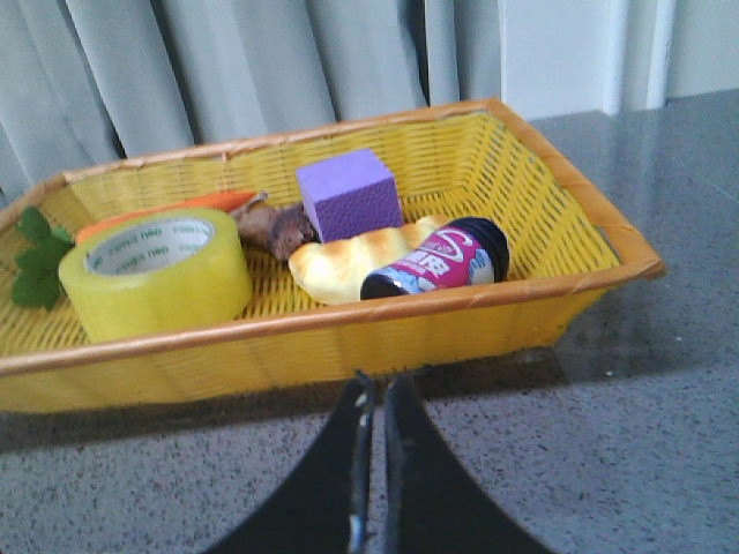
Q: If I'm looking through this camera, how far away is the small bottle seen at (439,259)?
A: Roughly 30.1 cm.
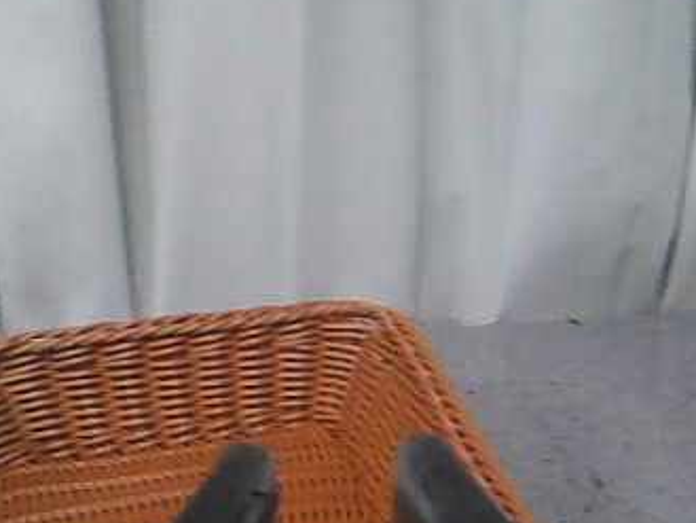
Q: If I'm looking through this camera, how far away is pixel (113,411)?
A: Roughly 51.7 cm.
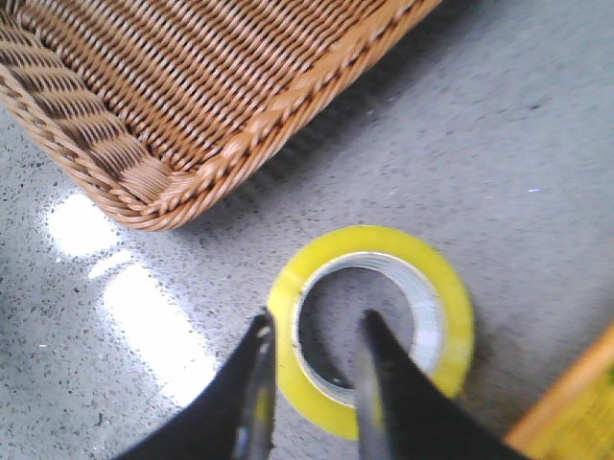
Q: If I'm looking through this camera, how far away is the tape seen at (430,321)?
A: Roughly 26.3 cm.
